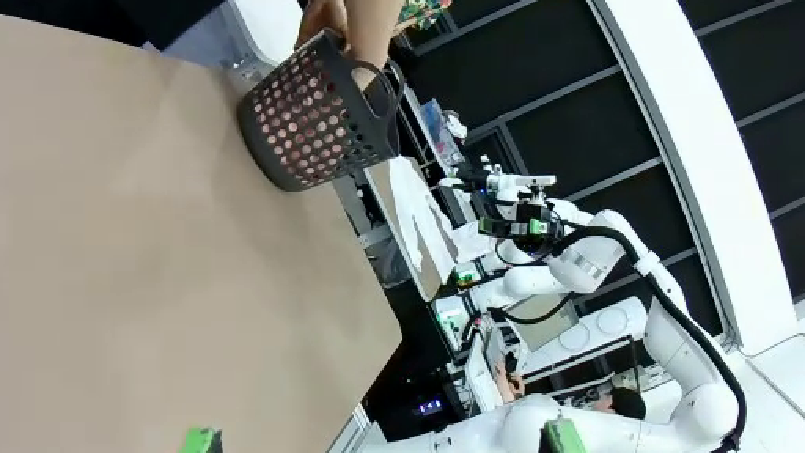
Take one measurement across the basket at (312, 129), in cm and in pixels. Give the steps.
Actual span: about 20.9 cm
Edge pixels: (290, 59), (362, 168)
Span in the image = sqrt((362 - 290)^2 + (168 - 59)^2) = 131 px
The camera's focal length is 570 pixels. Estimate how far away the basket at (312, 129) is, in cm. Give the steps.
Depth = focal length * actual span / span in the image = 570 * 20.9 / 131 = 90.9 cm
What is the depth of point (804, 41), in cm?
363.8
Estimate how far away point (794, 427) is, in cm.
318.9
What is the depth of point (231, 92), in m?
0.902
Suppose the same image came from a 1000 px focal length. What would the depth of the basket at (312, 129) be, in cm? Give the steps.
Depth = focal length * actual span / span in the image = 1000 * 20.9 / 131 = 159.5 cm
